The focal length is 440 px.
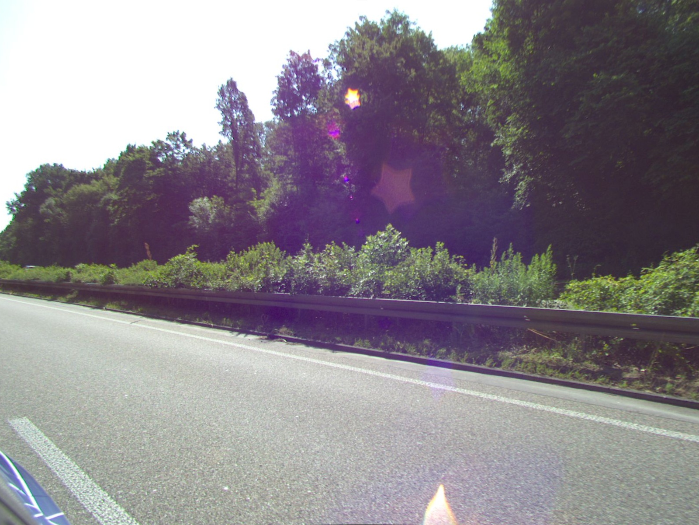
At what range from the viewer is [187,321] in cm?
1193

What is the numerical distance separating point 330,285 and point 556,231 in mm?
20112

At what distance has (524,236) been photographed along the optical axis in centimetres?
2315

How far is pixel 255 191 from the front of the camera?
52.7 meters

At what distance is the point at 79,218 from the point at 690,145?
73.1 m

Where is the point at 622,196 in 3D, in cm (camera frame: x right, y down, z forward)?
(1237, -290, 1929)

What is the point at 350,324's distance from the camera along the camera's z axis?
30.3ft

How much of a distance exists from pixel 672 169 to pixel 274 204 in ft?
93.5

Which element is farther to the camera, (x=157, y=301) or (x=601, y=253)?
(x=601, y=253)

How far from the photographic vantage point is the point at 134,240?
179 ft

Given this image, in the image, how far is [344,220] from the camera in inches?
1295

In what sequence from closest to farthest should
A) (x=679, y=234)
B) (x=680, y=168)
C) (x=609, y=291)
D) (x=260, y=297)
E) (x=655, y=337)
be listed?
(x=655, y=337) → (x=609, y=291) → (x=260, y=297) → (x=680, y=168) → (x=679, y=234)

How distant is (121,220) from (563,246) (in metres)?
50.9

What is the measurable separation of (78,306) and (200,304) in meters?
6.97

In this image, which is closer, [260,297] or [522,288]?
[522,288]

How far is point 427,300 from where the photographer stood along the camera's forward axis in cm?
807

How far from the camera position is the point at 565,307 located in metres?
6.81

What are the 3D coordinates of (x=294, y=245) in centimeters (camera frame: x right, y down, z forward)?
(-451, -135, 3629)

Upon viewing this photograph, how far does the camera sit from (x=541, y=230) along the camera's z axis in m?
23.8

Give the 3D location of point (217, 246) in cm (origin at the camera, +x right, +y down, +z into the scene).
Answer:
(-1340, -163, 4489)

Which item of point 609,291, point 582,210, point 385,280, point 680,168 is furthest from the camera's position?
point 582,210

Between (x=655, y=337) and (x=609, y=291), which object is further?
(x=609, y=291)

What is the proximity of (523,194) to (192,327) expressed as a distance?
16.9 metres
